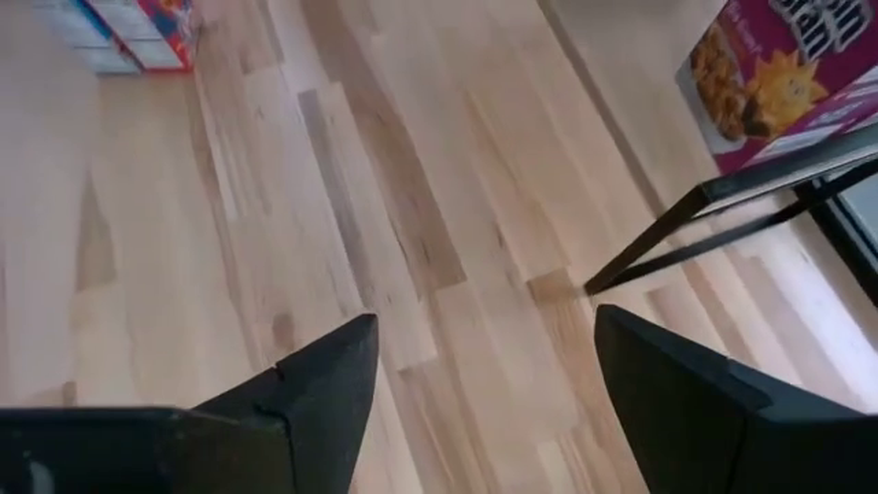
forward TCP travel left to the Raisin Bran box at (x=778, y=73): 11.3 cm.
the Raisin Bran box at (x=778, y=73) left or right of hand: Right.
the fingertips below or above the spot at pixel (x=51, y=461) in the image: Above.
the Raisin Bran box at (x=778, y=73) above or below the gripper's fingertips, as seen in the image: Above.
